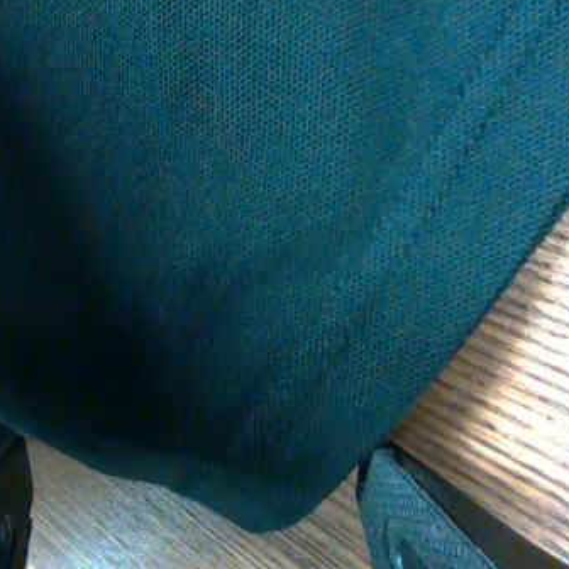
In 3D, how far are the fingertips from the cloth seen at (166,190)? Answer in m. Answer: approx. 0.05 metres
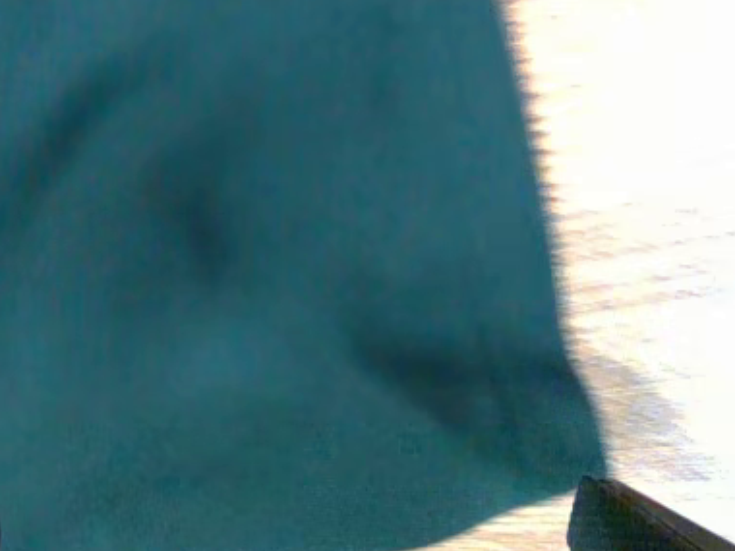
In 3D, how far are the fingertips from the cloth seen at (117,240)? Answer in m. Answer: approx. 0.11 metres
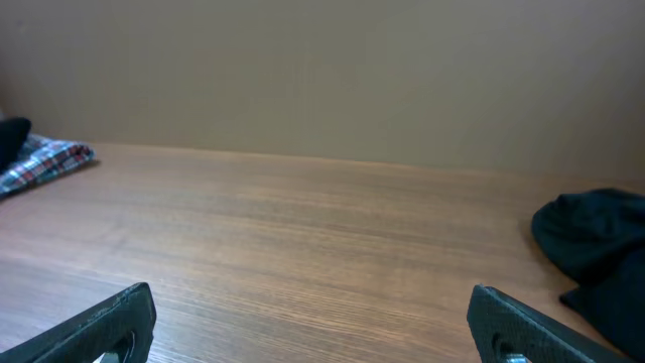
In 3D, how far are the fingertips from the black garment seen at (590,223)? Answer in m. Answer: approx. 0.37 metres
